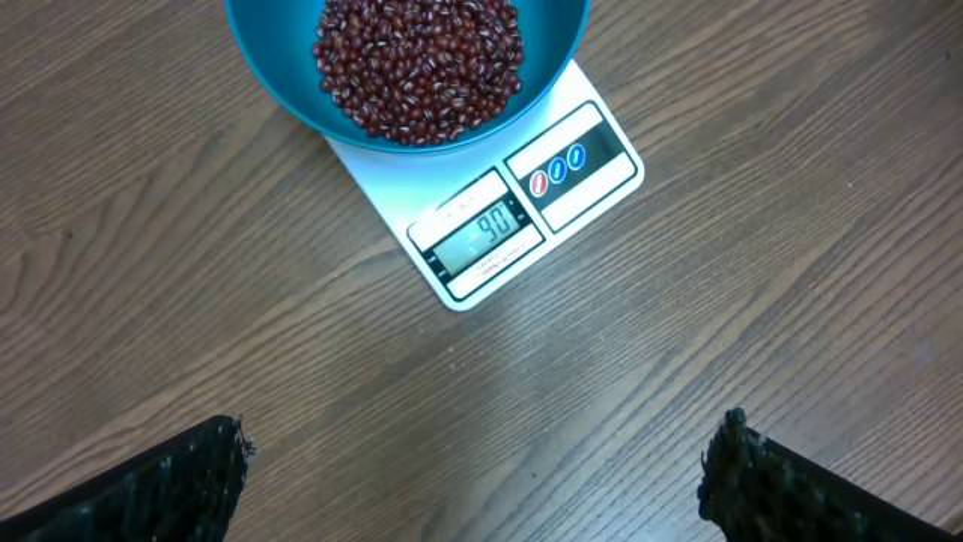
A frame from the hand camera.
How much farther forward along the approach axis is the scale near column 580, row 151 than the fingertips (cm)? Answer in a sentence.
The approach depth from the fingertips to the scale near column 580, row 151 is about 23.4 cm.
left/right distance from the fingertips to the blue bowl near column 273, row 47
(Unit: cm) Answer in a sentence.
The horizontal offset in the image from the tool tip to the blue bowl near column 273, row 47 is 10.5 cm left.
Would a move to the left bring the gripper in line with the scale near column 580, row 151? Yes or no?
No
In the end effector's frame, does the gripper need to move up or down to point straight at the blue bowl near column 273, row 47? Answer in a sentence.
For pointing at the blue bowl near column 273, row 47, the required vertical shift in the gripper's own frame is up.
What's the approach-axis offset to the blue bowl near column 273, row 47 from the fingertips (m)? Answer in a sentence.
Along the gripper's pointing direction, the blue bowl near column 273, row 47 lies ahead of the fingertips by 0.197 m.
